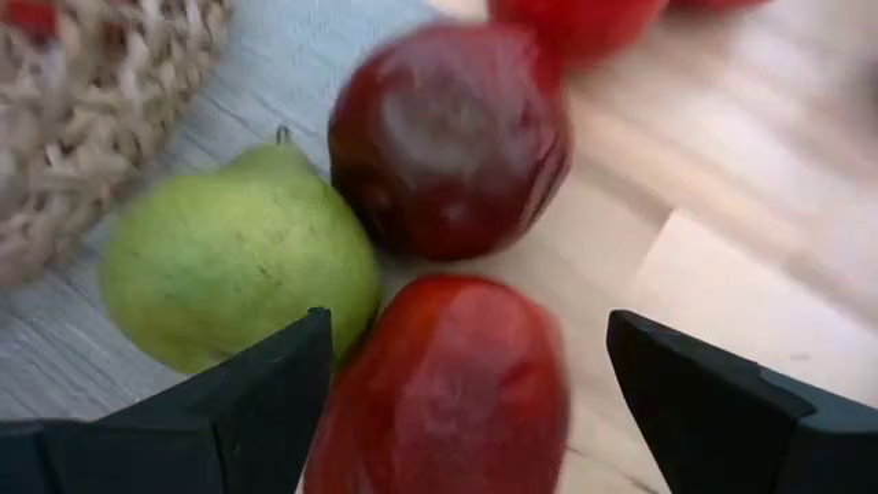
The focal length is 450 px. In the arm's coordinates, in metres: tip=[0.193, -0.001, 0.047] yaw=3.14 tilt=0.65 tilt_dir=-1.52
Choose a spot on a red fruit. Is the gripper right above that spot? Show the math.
Red fruit: at (439, 391)
Where the gripper would land: (476, 326)
Gap right in the picture ≈ -0.009 m
Gap up in the picture ≈ -0.016 m
Picture right, in the arm's axes = (cos(yaw), sin(yaw)) = (cos(3.14), sin(3.14)) = (-1.000, 0.002)
Picture up, in the arm's axes = (-sin(yaw), cos(yaw)) = (-0.002, -1.000)
Move = gap right × picture right + gap up × picture up = -0.009 × (-1.000, 0.002) + (-0.016) × (-0.002, -1.000) = (0.009, 0.016) m
New position = tip + move = (0.193, -0.001) + (0.009, 0.016) = (0.202, 0.015) m
Length of the move = √(0.009² + 0.016²) = 0.018 m
Lined up (within 0.02 m)? 0.018 < 0.02, so yes
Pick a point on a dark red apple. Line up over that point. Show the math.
Dark red apple: at (450, 137)
Where the gripper would land: (476, 326)
Gap right in the picture ≈ -0.006 m
Gap up in the picture ≈ 0.053 m
Picture right, in the arm's axes = (cos(yaw), sin(yaw)) = (cos(3.14), sin(3.14)) = (-1.000, 0.002)
Picture up, in the arm's axes = (-sin(yaw), cos(yaw)) = (-0.002, -1.000)
Move = gap right × picture right + gap up × picture up = -0.006 × (-1.000, 0.002) + 0.053 × (-0.002, -1.000) = (0.006, -0.053) m
New position = tip + move = (0.193, -0.001) + (0.006, -0.053) = (0.199, -0.054) m
Length of the move = √(0.006² + (-0.053)²) = 0.053 m
Lined up already (within 0.02 m)? 0.053 ≥ 0.02, so no
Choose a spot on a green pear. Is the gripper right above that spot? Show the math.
Green pear: at (235, 268)
Where the gripper would land: (476, 326)
Gap right in the picture ≈ -0.064 m
Gap up in the picture ≈ 0.015 m
Picture right, in the arm's axes = (cos(yaw), sin(yaw)) = (cos(3.14), sin(3.14)) = (-1.000, 0.002)
Picture up, in the arm's axes = (-sin(yaw), cos(yaw)) = (-0.002, -1.000)
Move = gap right × picture right + gap up × picture up = -0.064 × (-1.000, 0.002) + 0.015 × (-0.002, -1.000) = (0.064, -0.015) m
New position = tip + move = (0.193, -0.001) + (0.064, -0.015) = (0.257, -0.016) m
Length of the move = √(0.064² + (-0.015)²) = 0.066 m
Lined up (within 0.02 m)? 0.066 ≥ 0.02, so no
